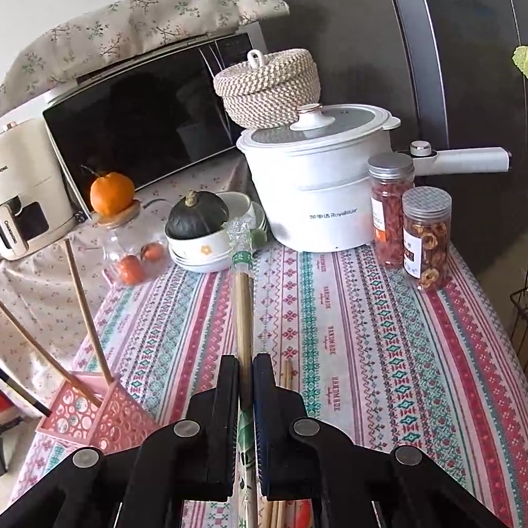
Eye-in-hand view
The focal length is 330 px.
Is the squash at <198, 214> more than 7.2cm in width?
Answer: Yes
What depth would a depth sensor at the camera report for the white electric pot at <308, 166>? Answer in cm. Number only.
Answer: 37.5
